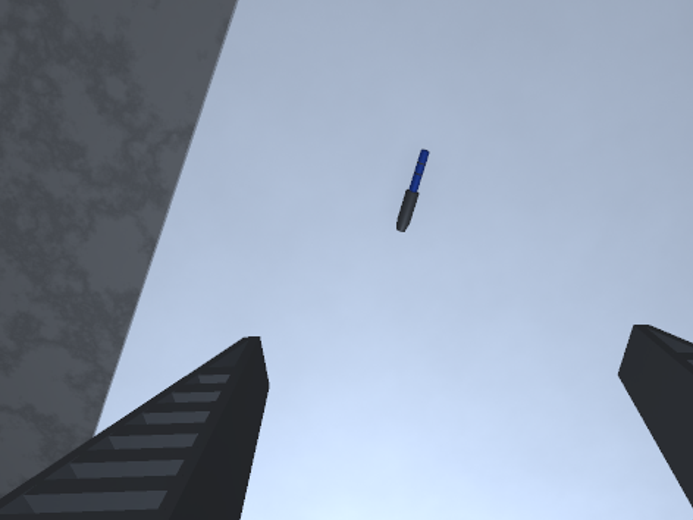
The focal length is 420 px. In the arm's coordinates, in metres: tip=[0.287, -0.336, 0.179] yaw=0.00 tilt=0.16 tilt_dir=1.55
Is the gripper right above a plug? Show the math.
Plug: pixel (411, 194)
Spot straight below the gripper: (395, 184)
Error right in the image ≈ 0.010 m
Error up in the image ≈ -0.006 m
Image right, in the arm's axes = (cos(yaw), sin(yaw)) = (cos(0.00), sin(0.00)) = (1.000, 0.000)
Image up, in the arm's axes = (-sin(yaw), cos(yaw)) = (0.000, 1.000)
Move = error right × image right + error up × image up = 0.010 × (1.000, 0.000) + (-0.006) × (0.000, 1.000) = (0.010, -0.006) m
Goal = tip + move = (0.287, -0.336) + (0.010, -0.006) = (0.297, -0.342) m
Length of the move = √(0.010² + (-0.006)²) = 0.012 m
Lined up (within 0.02 m)? 0.012 < 0.02, so yes
